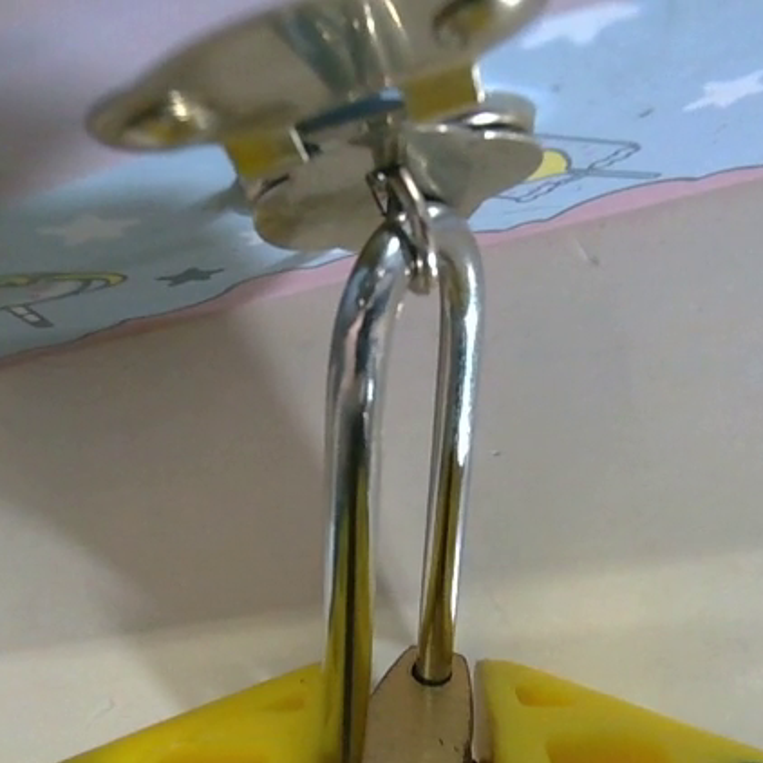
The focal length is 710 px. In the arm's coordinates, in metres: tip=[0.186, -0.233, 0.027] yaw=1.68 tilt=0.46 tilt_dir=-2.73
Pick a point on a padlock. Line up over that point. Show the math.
Padlock: pixel (416, 760)
Spot straight below the gripper: (412, 693)
Offset right in the image ≈ 0.003 m
Offset up in the image ≈ 0.000 m
Image right, in the arm's axes = (cos(yaw), sin(yaw)) = (cos(1.68), sin(1.68)) = (-0.109, 0.994)
Image up, in the arm's axes = (-sin(yaw), cos(yaw)) = (-0.994, -0.109)
Move = offset right × image right + offset up × image up = 0.003 × (-0.109, 0.994) + 0.000 × (-0.994, -0.109) = (0.000, 0.003) m
New position = tip + move = (0.186, -0.233) + (0.000, 0.003) = (0.186, -0.230) m
Distance to move = √(0.000² + 0.003²) = 0.003 m
Lined up already (within 0.02 m)? 0.003 < 0.02, so yes
